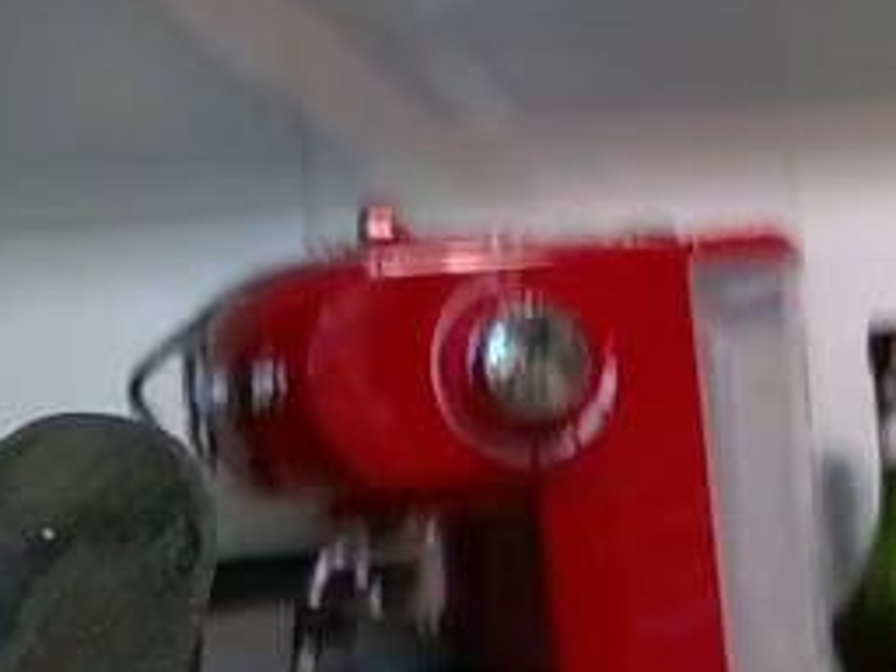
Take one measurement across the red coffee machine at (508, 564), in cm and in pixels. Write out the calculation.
Real size: about 21.0 cm
Opposite edges: (312, 582), (814, 538)
Apparent size = sqrt((814 - 312)^2 + (582 - 538)^2) = 504 px
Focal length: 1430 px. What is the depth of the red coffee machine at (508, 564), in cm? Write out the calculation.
Distance = focal length * real size / apparent size = 1430 * 21.0 / 504 = 59.6 cm
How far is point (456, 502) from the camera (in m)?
0.573
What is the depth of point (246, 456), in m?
0.595
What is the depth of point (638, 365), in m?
0.582
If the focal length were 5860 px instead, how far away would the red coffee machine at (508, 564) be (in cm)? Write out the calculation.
Distance = focal length * real size / apparent size = 5860 * 21.0 / 504 = 244.2 cm
